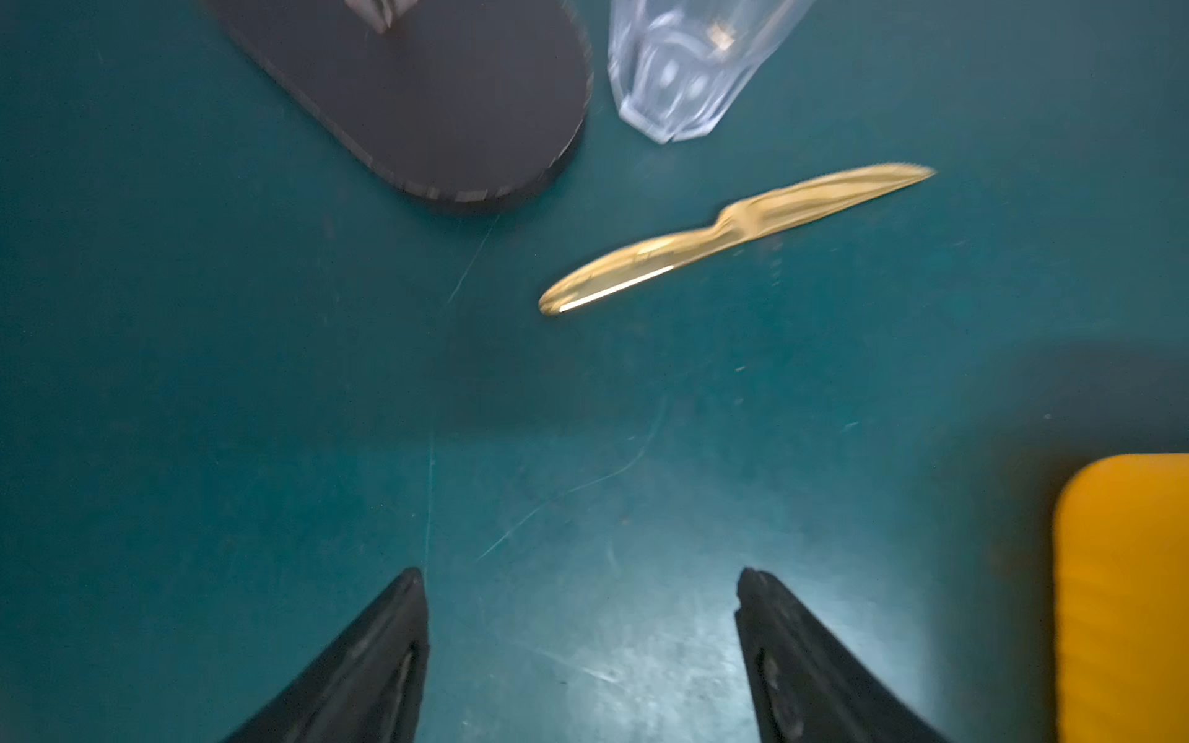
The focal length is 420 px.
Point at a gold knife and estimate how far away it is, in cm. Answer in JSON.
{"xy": [778, 210], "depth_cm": 21.3}
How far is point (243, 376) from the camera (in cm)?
18.2
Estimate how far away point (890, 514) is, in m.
0.200
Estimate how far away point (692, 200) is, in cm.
21.1
